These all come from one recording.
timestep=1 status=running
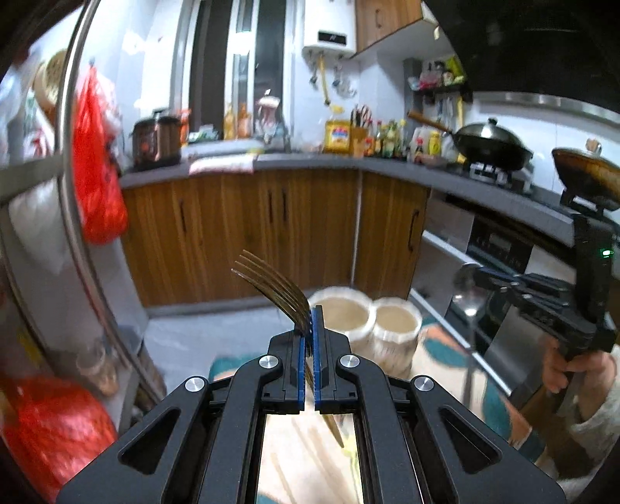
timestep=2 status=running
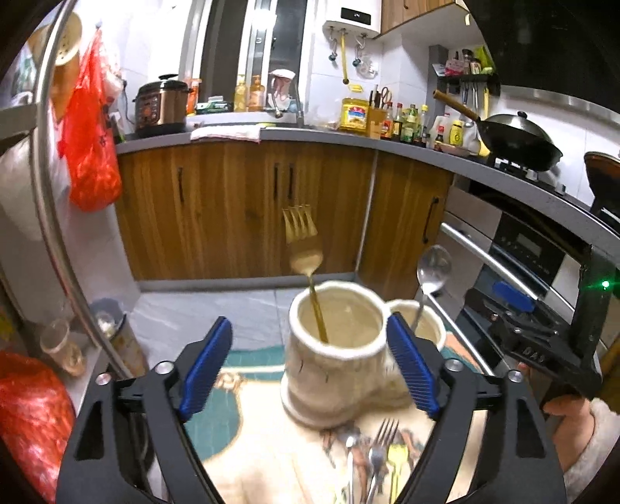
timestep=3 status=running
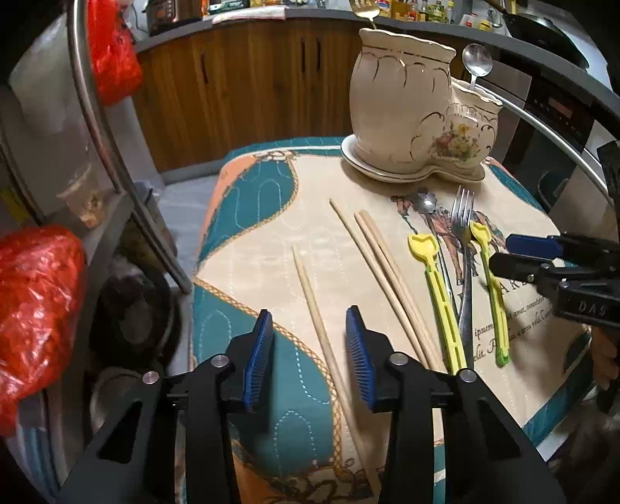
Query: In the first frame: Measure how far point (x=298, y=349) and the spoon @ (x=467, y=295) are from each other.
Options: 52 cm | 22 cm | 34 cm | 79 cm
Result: 22 cm
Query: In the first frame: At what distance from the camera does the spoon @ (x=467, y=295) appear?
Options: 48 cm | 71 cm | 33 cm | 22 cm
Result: 22 cm
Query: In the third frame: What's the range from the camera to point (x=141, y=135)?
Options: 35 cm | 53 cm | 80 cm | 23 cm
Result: 80 cm
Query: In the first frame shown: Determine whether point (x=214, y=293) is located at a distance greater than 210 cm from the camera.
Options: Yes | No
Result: No
